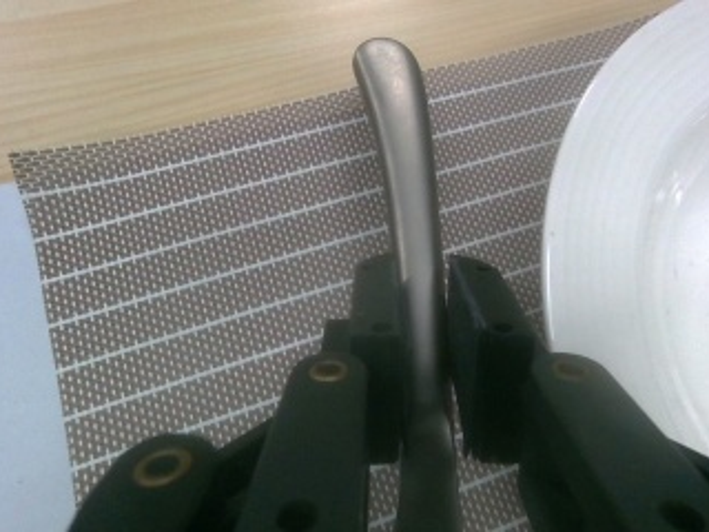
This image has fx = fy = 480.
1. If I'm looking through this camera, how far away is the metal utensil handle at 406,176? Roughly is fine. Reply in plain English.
The metal utensil handle at 406,176 appears at a camera distance of 10 cm.
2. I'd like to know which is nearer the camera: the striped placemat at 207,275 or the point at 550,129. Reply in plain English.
Between the striped placemat at 207,275 and the point at 550,129, the one closer to the camera is the striped placemat at 207,275.
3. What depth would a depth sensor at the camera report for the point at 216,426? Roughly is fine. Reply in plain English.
In camera coordinates, the point at 216,426 has a depth of 13 cm.
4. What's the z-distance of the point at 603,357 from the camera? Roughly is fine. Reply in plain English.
The point at 603,357 has a depth from the camera of 11 cm.
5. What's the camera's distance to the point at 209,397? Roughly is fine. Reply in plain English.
The camera is separated from the point at 209,397 by 13 cm.
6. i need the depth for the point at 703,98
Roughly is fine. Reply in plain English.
The point at 703,98 sits 13 cm from the camera.
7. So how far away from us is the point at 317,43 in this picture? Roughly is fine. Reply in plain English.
The camera's distance to the point at 317,43 comes out to 19 cm.
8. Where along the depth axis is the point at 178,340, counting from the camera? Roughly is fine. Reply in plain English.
The camera is separated from the point at 178,340 by 13 cm.
